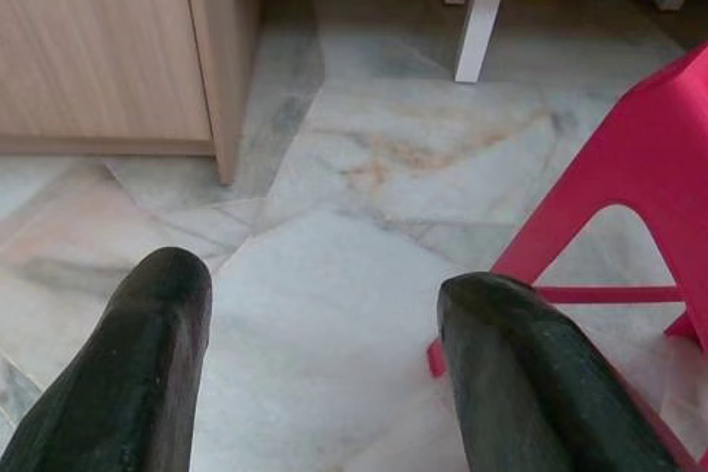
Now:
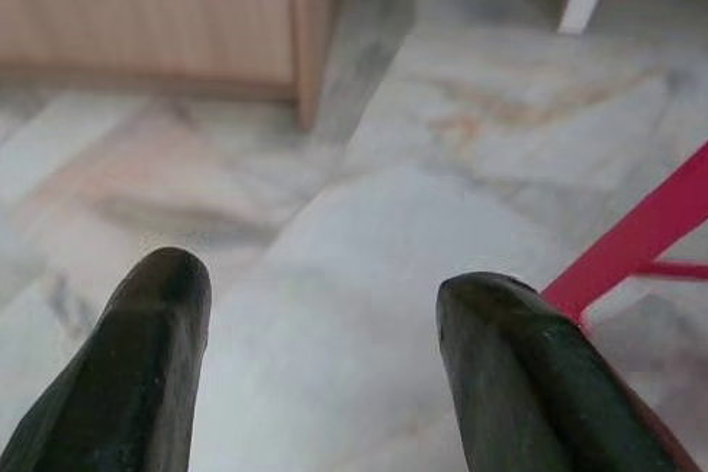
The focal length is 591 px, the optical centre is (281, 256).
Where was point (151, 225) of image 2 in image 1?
[79, 286]
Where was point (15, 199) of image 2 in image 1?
out of view
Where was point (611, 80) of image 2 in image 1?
[505, 124]
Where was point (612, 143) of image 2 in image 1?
[510, 180]
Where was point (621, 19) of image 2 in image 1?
[510, 68]
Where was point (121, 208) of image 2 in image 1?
[47, 270]
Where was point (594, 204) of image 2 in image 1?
[497, 237]
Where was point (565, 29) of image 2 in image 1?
[460, 80]
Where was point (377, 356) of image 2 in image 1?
[304, 397]
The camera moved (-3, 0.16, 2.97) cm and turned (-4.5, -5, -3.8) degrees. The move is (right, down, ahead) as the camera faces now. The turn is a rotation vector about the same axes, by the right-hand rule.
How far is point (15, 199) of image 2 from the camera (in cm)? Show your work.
In image 1: out of view, so can't triangulate
Depth ~ 81.1 cm
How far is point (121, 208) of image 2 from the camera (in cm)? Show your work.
In image 1: (47, 270)
Lens distortion: small
Without the rotation = (47, 270) rotated by (4.5, 5, 3.8) degrees = (105, 210)
Shift in x = 105 - 121 = -16 px
Pixels from centre = 105 - 281 = -176 px
Depth = (focal length * move right - pixels from centre * move ahead) / shift = (591 * (-3) - (-176) * 2.97) / (-16) = (-1773 - (-522.72)) / (-16) = -1250.28 / (-16) = 78.1 cm
